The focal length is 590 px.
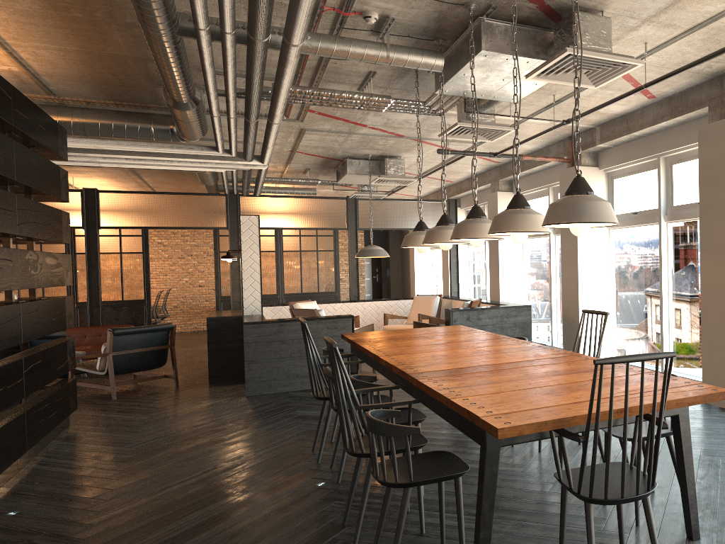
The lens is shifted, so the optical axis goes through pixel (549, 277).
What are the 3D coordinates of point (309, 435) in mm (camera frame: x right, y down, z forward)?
(-2010, 1318, 4938)

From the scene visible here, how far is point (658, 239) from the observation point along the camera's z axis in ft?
23.4

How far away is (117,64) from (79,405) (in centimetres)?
375

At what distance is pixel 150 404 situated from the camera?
6243 millimetres

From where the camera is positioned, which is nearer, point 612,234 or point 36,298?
point 36,298

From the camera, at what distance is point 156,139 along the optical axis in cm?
602

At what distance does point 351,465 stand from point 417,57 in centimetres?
294

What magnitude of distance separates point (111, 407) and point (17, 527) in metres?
3.32

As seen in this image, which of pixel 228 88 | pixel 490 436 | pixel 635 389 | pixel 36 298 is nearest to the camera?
pixel 490 436

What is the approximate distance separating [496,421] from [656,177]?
5.45 m

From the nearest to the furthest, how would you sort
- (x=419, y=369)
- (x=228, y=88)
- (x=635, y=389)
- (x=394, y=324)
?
(x=635, y=389) → (x=419, y=369) → (x=228, y=88) → (x=394, y=324)

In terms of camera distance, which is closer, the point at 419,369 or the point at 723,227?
the point at 419,369

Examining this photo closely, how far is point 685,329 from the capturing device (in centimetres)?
676

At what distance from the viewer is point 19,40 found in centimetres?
428

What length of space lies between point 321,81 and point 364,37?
121 centimetres

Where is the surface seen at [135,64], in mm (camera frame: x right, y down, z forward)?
(-3395, -1745, 4825)

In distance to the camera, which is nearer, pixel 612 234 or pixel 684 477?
pixel 684 477

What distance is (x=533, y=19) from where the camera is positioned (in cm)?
413

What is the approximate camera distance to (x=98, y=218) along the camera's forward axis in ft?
30.4

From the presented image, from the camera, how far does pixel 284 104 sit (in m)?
4.70

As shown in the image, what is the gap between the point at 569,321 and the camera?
26.4ft

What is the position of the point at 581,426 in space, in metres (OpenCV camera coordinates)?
(0.14, 0.65, 2.59)

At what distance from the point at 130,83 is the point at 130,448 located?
320 centimetres
